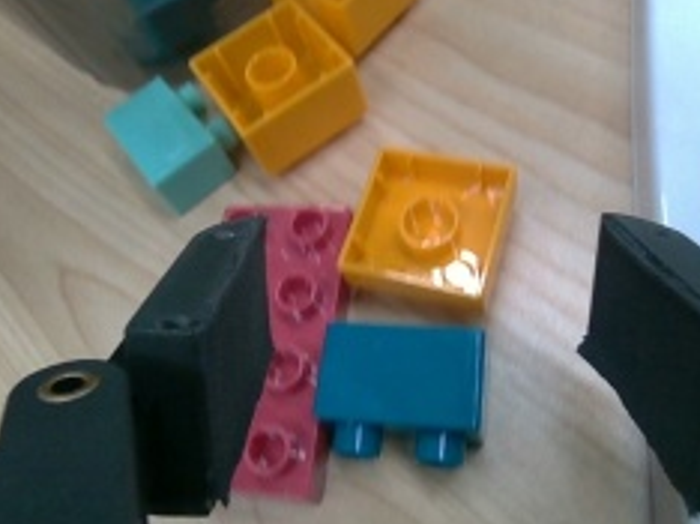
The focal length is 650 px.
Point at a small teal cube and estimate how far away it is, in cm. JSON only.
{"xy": [175, 145], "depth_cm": 16.3}
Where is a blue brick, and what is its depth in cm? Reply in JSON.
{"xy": [405, 372], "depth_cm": 12.2}
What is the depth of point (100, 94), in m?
0.200
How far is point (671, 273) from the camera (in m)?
0.079
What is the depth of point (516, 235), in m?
0.149
